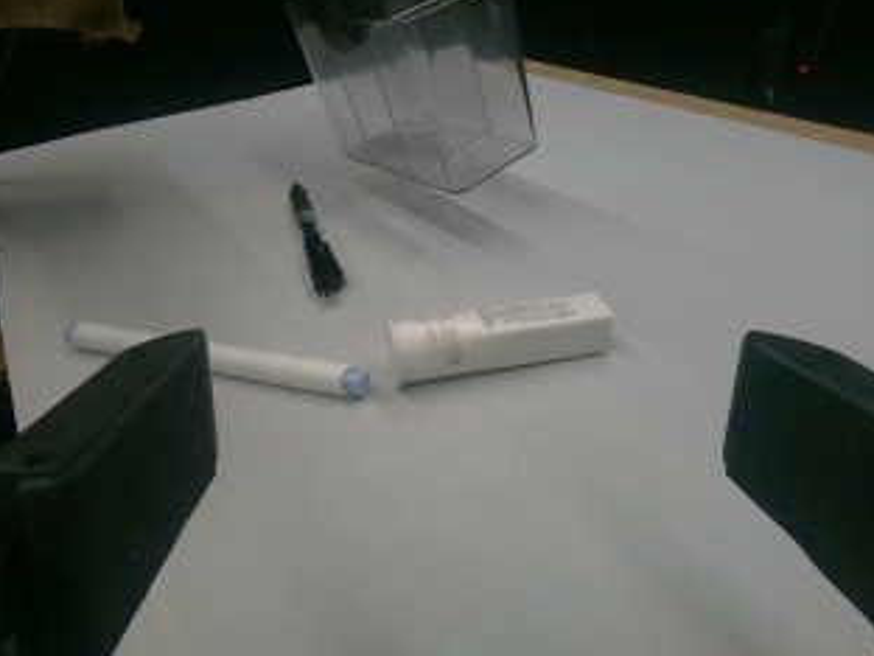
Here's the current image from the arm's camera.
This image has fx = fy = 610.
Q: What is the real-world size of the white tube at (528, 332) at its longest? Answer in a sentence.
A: It comes to about 8.8cm.
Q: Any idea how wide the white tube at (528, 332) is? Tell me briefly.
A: Best guess: 2.4cm.
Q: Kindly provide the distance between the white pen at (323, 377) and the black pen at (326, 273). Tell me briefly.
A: About 8.1cm.
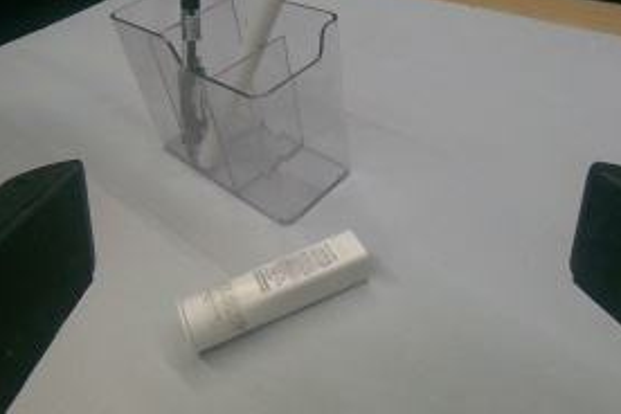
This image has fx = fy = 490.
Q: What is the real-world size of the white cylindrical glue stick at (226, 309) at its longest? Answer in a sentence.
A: It comes to about 8.7cm.
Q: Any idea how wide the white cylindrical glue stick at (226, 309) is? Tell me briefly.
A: Best guess: 2.3cm.
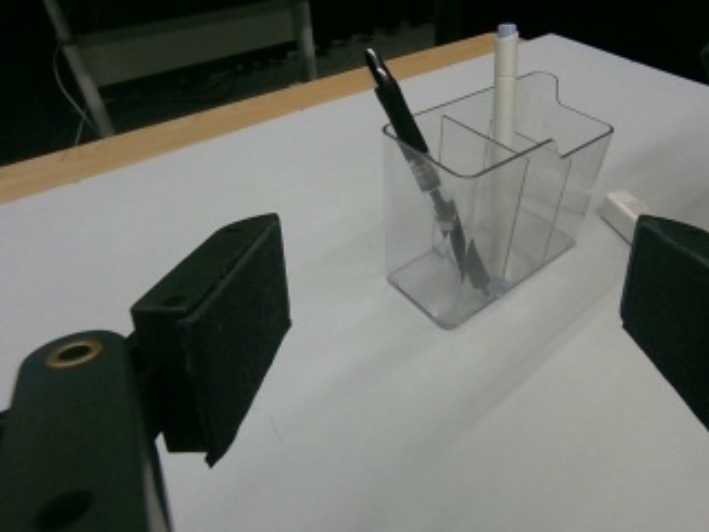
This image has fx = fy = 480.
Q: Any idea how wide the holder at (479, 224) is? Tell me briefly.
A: Best guess: 14.4cm.
